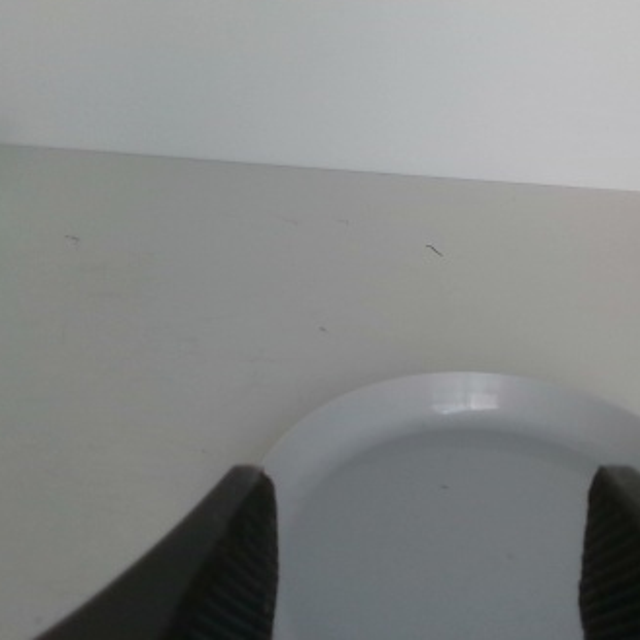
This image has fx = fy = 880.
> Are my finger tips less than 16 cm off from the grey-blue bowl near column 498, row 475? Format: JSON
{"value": false}
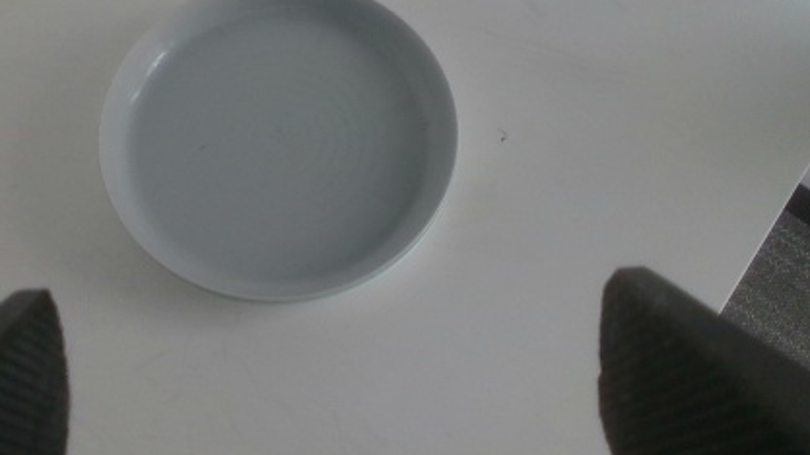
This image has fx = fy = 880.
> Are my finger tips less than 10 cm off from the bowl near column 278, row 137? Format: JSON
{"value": false}
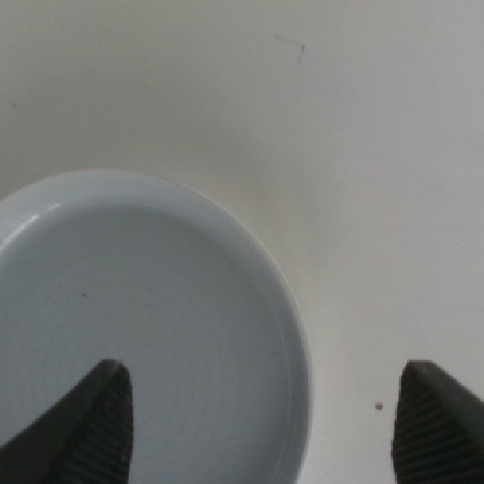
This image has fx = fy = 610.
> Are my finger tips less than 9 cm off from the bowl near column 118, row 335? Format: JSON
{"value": false}
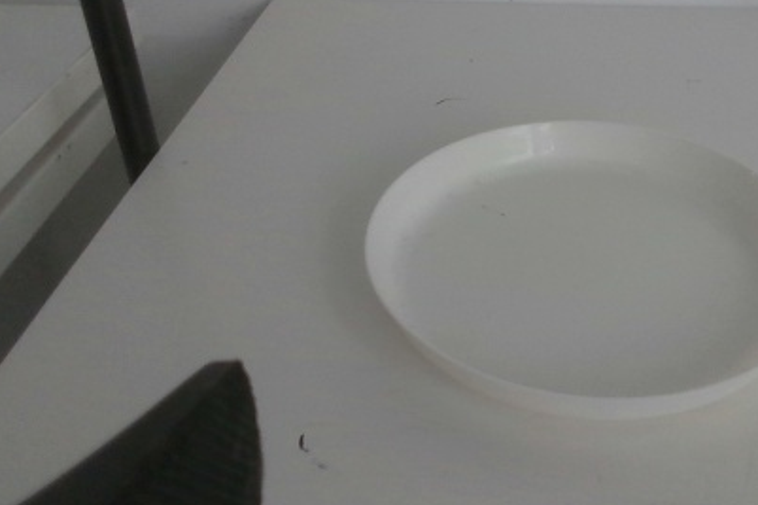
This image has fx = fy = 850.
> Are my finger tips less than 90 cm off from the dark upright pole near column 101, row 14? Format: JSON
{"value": true}
